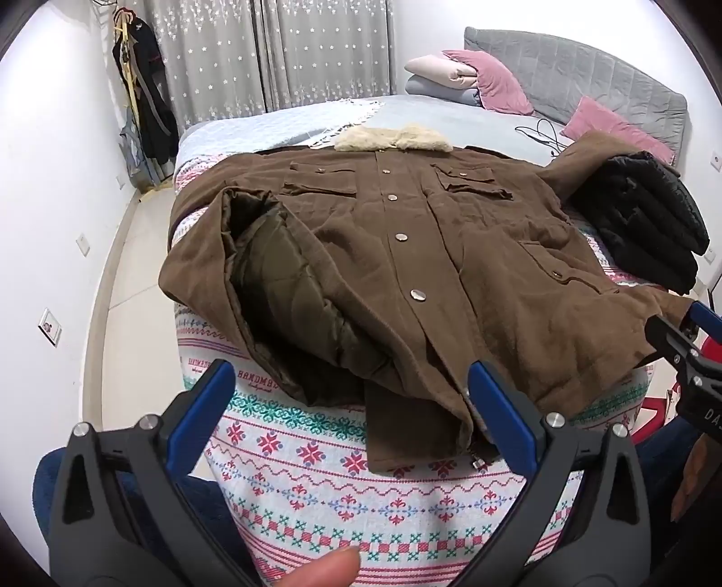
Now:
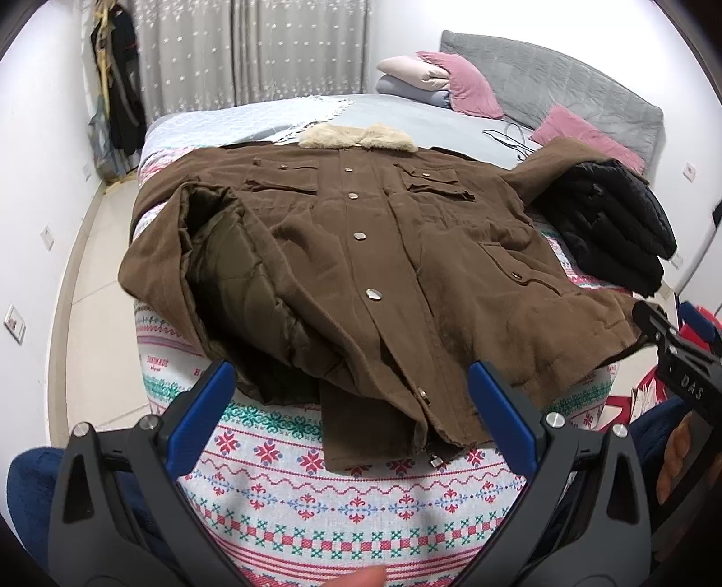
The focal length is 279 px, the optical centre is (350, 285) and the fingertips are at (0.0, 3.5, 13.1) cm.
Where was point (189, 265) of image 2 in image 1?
[233, 268]
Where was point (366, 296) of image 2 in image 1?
[410, 297]
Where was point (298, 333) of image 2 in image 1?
[346, 333]
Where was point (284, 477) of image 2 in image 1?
[325, 478]
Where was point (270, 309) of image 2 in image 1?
[318, 310]
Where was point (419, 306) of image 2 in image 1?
[463, 306]
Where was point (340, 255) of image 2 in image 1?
[383, 256]
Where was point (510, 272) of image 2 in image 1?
[550, 270]
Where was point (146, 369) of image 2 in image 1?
[187, 371]
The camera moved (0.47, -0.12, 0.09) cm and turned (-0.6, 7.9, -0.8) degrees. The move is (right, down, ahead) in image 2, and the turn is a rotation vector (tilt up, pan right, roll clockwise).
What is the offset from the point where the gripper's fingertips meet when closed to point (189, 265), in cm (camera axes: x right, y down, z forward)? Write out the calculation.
Match in image 1: (233, 268)
Lens distortion: too large to triangulate
Depth by eye ≈ 16.5 cm
Right of the camera ≈ -10.8 cm
Down from the camera ≈ -1.4 cm
Offset = (right, down, depth) − fingertips = (-10.8, -1.4, 16.5) − (0.0, 3.5, 13.1) = (-10.8, -4.9, 3.4) cm
Between the fingers? no
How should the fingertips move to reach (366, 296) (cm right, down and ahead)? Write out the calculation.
Match in image 1: (410, 297)
Lens distortion: small
With the camera's turn undone = (410, 297) rotated by (0.6, -7.9, 0.8) degrees = (371, 294)
Parallax in x = 371 − 366 = 5 px, too small to triangulate
Depth by eye ≈ 22.4 cm
Right of the camera = (x − centre x) × depth ÷ focal length = (366 − 350) × 22.4 ÷ 279 = 1.3 cm
Down from the camera = (y − centre y) × depth ÷ focal length = (296 − 285) × 22.4 ÷ 279 = 0.9 cm
Offset = (right, down, depth) − fingertips = (1.3, 0.9, 22.4) − (0.0, 3.5, 13.1) = (1.3, -2.6, 9.3) cm
Between the fingers? no
